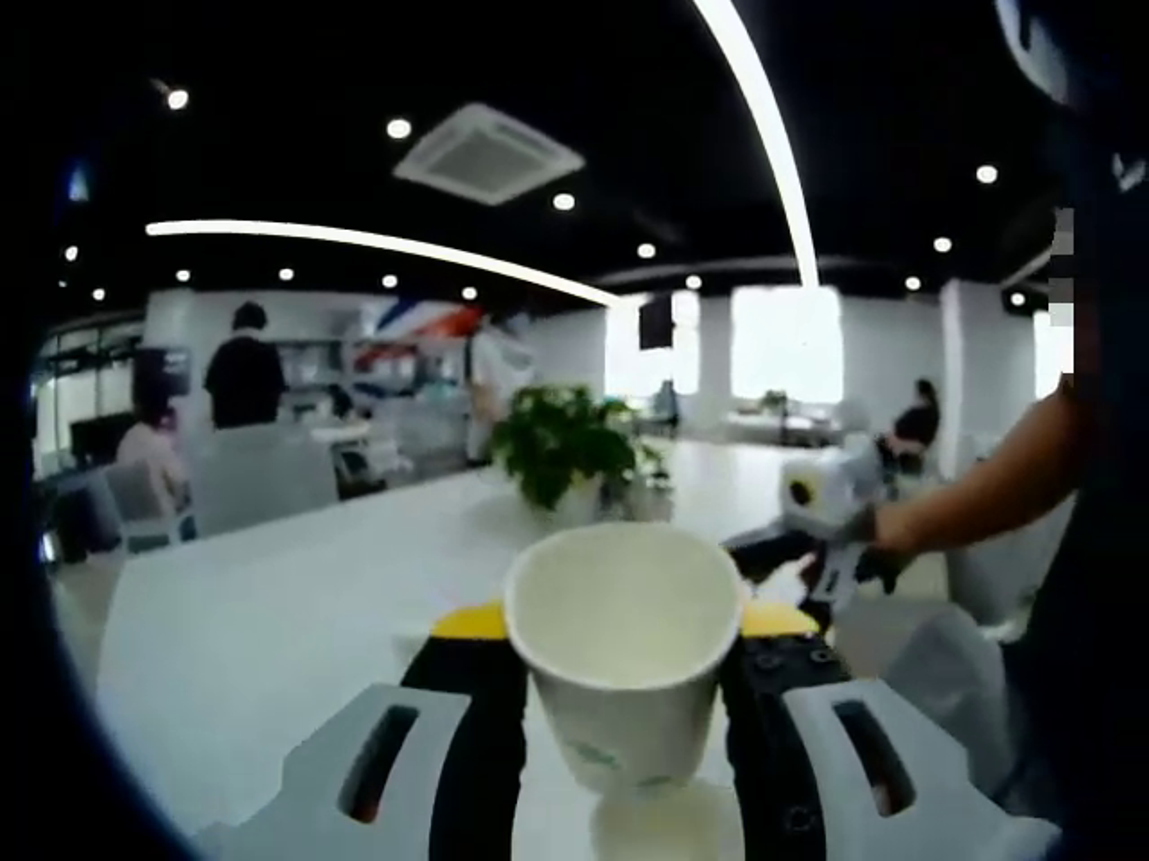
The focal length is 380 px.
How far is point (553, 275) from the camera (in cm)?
492.6
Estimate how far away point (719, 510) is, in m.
0.946
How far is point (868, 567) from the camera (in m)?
0.261
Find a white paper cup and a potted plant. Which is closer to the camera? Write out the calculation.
White paper cup: pixel (623, 610), depth ≈ 10.2 cm
Potted plant: pixel (564, 447), depth ≈ 74.5 cm
Comparison: 10.2 < 74.5
Closer to the camera: white paper cup
